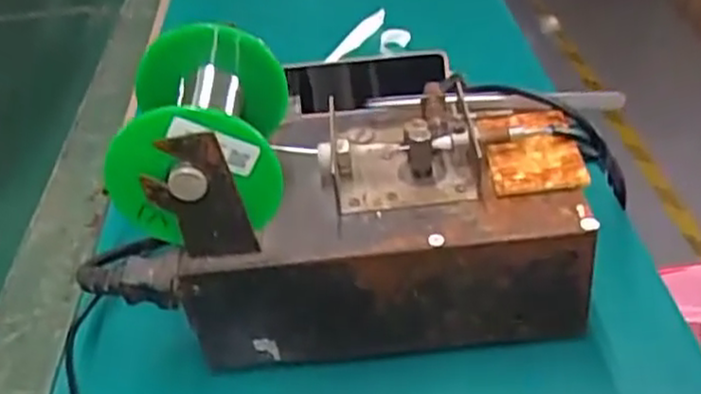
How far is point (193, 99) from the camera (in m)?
0.29
